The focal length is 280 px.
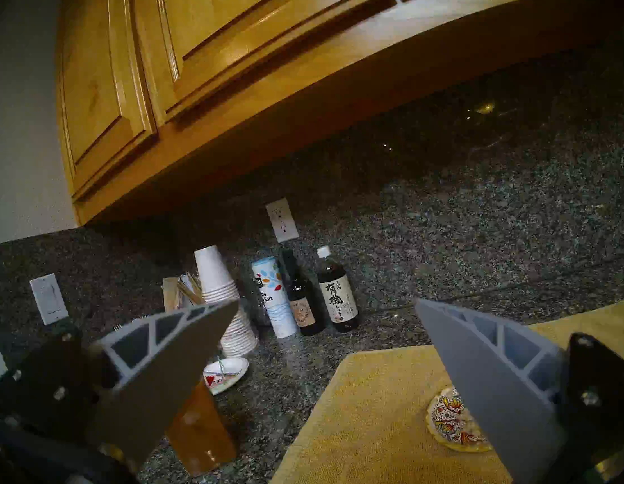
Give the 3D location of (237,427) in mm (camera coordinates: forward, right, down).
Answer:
(418, -121, 300)

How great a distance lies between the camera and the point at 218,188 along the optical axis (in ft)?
2.635

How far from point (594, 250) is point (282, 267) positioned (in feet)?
2.415

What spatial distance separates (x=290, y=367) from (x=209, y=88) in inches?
21.11

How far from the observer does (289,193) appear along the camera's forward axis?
71.3 cm

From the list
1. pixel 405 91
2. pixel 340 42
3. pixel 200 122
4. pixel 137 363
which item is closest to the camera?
pixel 137 363

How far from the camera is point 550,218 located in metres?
0.489

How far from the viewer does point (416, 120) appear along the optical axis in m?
0.554

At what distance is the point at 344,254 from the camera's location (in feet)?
2.260

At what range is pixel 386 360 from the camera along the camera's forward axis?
0.460m

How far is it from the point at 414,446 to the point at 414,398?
81 mm

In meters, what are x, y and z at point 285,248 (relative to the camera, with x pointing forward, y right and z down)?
(0.753, -0.072, 0.019)

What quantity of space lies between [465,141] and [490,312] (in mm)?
350

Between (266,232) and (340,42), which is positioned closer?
(340,42)

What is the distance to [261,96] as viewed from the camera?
38.9 centimetres

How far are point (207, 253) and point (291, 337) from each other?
303 millimetres

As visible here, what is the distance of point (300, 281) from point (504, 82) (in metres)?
0.633

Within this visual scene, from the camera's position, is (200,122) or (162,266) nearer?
(200,122)

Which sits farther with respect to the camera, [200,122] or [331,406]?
[200,122]

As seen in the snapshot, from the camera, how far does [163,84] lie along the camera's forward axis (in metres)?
0.433

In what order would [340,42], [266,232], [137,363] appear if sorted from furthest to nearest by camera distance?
[266,232] > [340,42] > [137,363]

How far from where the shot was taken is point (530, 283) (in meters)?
0.530

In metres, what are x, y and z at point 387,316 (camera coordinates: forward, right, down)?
(0.644, 0.182, 0.179)
